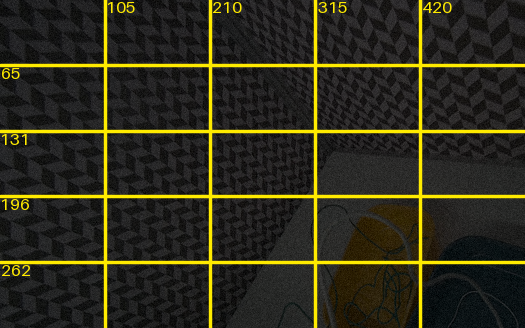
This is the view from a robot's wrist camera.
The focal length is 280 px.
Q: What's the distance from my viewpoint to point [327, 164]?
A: roughly 86.2 centimeters
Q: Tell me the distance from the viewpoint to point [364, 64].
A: roughly 53.9 centimeters
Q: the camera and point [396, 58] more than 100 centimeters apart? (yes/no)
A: no
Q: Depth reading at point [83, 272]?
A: roughly 64.9 centimeters
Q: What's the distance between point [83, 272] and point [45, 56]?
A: roughly 38.8 centimeters
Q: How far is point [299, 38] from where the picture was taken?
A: roughly 62.7 centimeters
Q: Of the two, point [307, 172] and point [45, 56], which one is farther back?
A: point [307, 172]
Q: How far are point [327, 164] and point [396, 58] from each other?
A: roughly 43.4 centimeters
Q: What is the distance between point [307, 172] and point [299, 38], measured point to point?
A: roughly 40.4 centimeters
